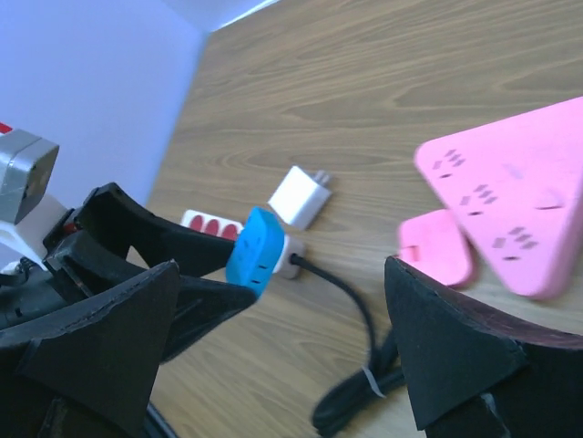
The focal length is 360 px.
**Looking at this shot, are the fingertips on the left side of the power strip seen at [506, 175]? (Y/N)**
Y

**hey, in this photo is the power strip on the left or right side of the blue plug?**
right

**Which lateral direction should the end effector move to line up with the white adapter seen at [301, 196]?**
right

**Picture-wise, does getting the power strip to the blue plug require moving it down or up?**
down

